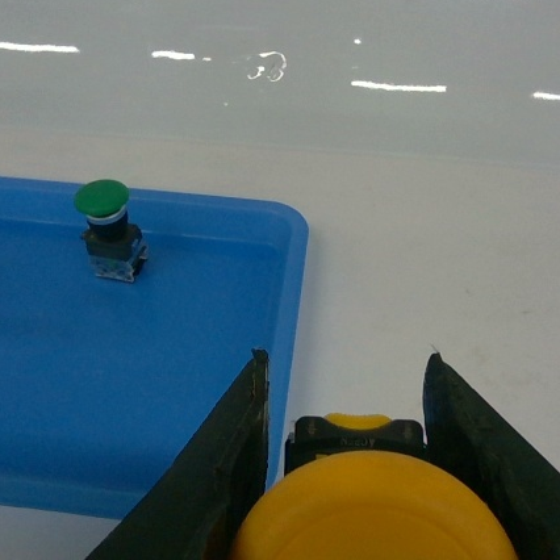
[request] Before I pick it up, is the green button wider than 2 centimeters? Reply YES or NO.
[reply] YES
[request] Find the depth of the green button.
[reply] The green button lies at roughly 37.4 centimeters from the camera.
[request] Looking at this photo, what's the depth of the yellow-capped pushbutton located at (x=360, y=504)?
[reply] The depth of the yellow-capped pushbutton located at (x=360, y=504) is 6.5 centimeters.
